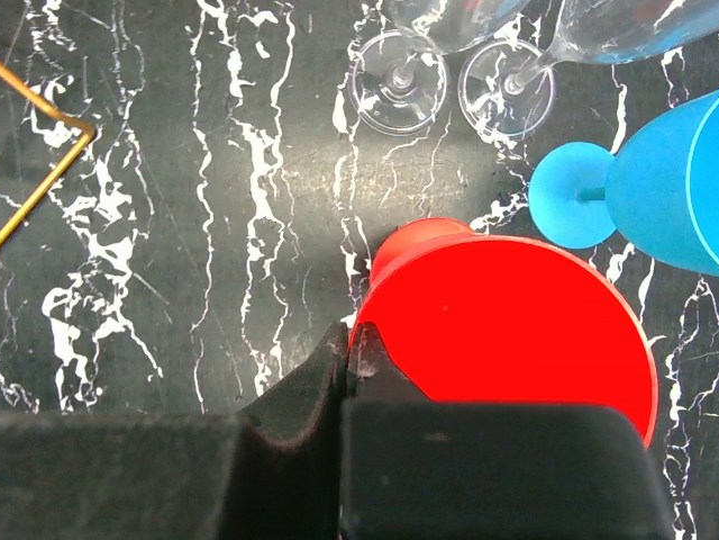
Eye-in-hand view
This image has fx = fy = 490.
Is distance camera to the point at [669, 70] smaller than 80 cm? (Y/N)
Y.

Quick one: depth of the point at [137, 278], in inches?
Roughly 13.0 in.

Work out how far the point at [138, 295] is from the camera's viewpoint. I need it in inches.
Roughly 13.1 in.

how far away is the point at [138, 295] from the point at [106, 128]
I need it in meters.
Roughly 0.110 m.

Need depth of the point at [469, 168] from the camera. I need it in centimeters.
Roughly 33.6 cm.

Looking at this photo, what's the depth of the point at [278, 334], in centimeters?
Roughly 34.0 cm.

